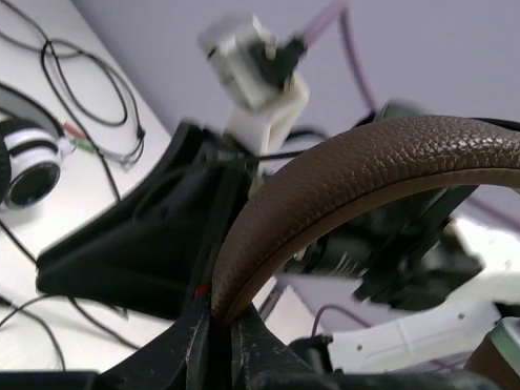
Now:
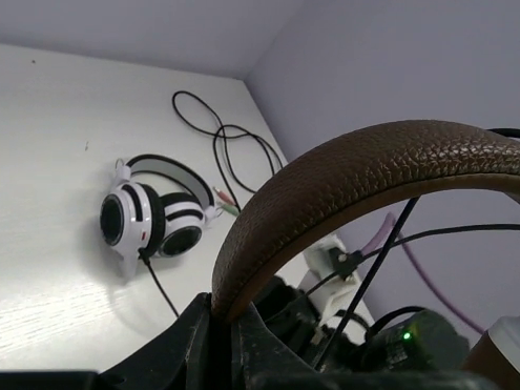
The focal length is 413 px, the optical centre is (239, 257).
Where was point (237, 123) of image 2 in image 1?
[67, 38]
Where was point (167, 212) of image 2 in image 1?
[9, 145]
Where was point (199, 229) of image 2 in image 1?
[56, 166]
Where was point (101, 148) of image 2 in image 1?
out of view
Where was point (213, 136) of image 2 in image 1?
[39, 52]
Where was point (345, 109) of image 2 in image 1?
[195, 21]
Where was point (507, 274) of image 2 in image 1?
hidden
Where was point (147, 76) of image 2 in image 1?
out of view
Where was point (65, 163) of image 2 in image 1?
out of view
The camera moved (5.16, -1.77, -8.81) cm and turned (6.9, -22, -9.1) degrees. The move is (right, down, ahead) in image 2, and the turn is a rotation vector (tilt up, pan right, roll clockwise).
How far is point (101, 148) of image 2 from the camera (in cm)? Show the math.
Same point in image 1: out of view, so can't triangulate
Depth: about 62.7 cm
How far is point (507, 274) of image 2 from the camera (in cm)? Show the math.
Same point in image 1: hidden, so can't triangulate
Depth: about 66.8 cm
